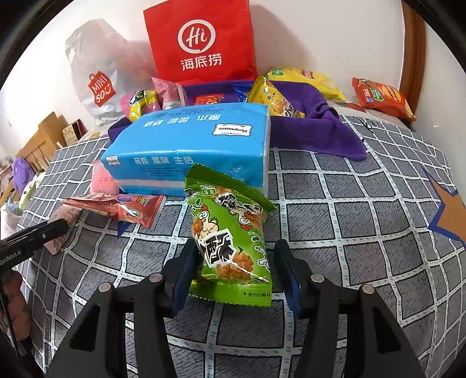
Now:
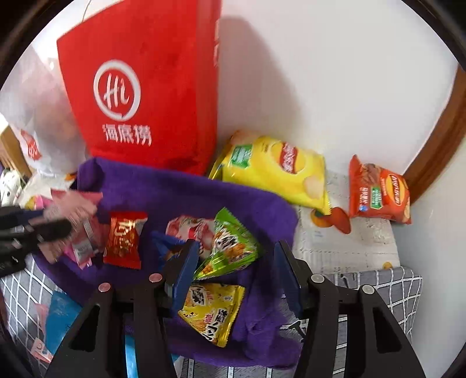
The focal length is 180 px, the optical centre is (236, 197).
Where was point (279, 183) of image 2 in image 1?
[305, 81]
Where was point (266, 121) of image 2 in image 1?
[287, 60]
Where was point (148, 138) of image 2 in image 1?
[219, 60]
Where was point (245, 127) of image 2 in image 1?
[275, 66]
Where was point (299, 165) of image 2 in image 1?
[315, 76]
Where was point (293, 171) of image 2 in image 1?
[312, 78]
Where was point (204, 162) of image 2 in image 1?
[255, 76]
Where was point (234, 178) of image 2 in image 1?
[276, 79]
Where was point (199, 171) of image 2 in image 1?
[253, 79]
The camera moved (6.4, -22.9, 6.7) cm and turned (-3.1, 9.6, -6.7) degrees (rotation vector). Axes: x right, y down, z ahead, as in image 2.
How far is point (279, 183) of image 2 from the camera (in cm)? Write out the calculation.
Same point in image 1: (305, 81)
Lens distortion: too large to triangulate
Depth by eye ≈ 24.6 cm
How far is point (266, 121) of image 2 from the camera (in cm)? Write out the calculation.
Same point in image 1: (287, 60)
Lens distortion: too large to triangulate
Depth by eye ≈ 28.4 cm
